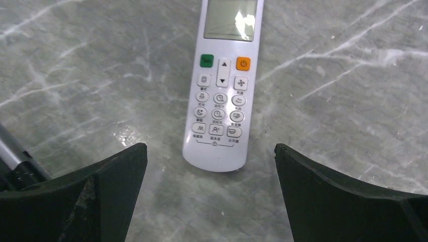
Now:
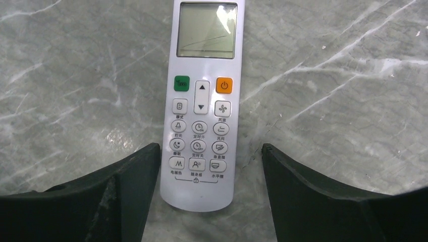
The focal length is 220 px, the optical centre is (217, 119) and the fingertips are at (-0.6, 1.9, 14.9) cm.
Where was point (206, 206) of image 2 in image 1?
[222, 166]
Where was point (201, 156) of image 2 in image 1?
[220, 122]
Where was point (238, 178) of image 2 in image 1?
[251, 148]
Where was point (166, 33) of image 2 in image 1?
[194, 20]
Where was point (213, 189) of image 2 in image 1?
[229, 152]
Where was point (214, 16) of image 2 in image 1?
[237, 6]
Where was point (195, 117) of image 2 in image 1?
[217, 89]
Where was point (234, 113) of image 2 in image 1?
[250, 88]
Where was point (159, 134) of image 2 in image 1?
[183, 107]
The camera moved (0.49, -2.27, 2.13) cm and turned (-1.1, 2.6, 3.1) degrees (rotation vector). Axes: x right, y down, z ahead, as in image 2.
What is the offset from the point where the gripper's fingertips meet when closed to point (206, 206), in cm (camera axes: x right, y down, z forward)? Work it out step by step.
In image 1: (222, 166)
Lens distortion: small
With the camera's turn undone = (222, 166) rotated by (1.1, -2.6, -3.1) degrees = (214, 162)
Parallax in y = 162 - 206 = -44 px
Pixels from centre = 162 - 119 = 43 px
Depth = (focal length × move down - pixels from centre × move ahead) / parallax = (220 × (-2.27) - 43 × 2.13) / (-44) = (-499.4 - 91.59) / (-44) = -590.99 / (-44) = 13.4 cm
Right of the camera = (x - centre x) × depth / focal length = (206 - 217) × 13.4 / 220 = -0.7 cm
Down from the camera = (y - centre y) × depth / focal length = (206 - 119) × 13.4 / 220 = 5.3 cm
From the fingertips = (right, down, depth) - fingertips = (-0.7, 5.3, 13.4) - (-0.6, 1.9, 14.9) = (-0.1, 3.4, -1.5) cm
Between the fingers? maybe
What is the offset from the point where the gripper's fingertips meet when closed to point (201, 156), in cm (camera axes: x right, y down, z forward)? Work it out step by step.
In image 1: (220, 122)
Lens distortion: small
With the camera's turn undone = (220, 122) rotated by (1.1, -2.6, -3.1) degrees = (210, 118)
Parallax in y = 118 - 156 = -38 px
Pixels from centre = 118 - 119 = -1 px
Depth = (focal length × move down - pixels from centre × move ahead) / parallax = (220 × (-2.27) - (-1) × 2.13) / (-38) = (-499.4 - (-2.13)) / (-38) = -497.27 / (-38) = 13.1 cm
Right of the camera = (x - centre x) × depth / focal length = (201 - 217) × 13.1 / 220 = -1.0 cm
Down from the camera = (y - centre y) × depth / focal length = (156 - 119) × 13.1 / 220 = 2.2 cm
From the fingertips = (right, down, depth) - fingertips = (-1.0, 2.2, 13.1) - (-0.6, 1.9, 14.9) = (-0.4, 0.3, -1.8) cm
Between the fingers? maybe
